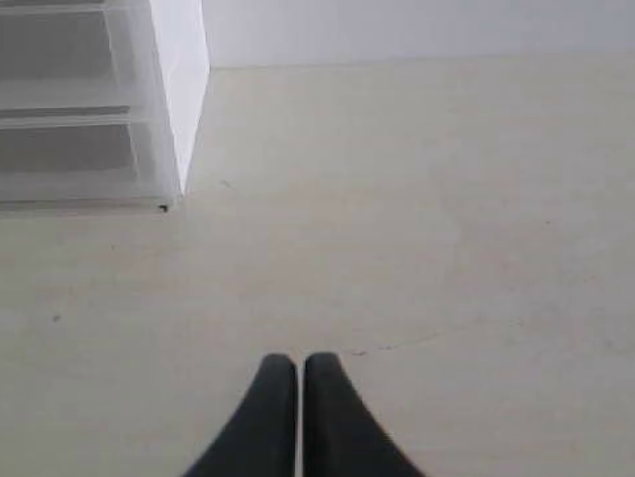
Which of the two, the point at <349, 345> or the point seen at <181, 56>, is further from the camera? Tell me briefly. Farther: the point seen at <181, 56>
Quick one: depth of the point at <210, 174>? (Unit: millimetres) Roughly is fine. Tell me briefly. Around 500 mm.
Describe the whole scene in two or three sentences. A pale beige surface with a few faint marks and dark specks fills most of the view, and a white or light grey wall-like strip runs along the top. At the upper left stands a whitish structure with what look like stacked, shelf-like compartments. Two dark, tapered gripper fingers reach in from the bottom edge, close together and with nothing visible between them.
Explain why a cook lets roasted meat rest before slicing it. Resting helps the meat hold on to its juices, so less liquid runs out when it is cut.
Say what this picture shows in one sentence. A dark two-fingered gripper points out over a mostly bare, pale surface, with a whitish shelf-like unit at the upper left.
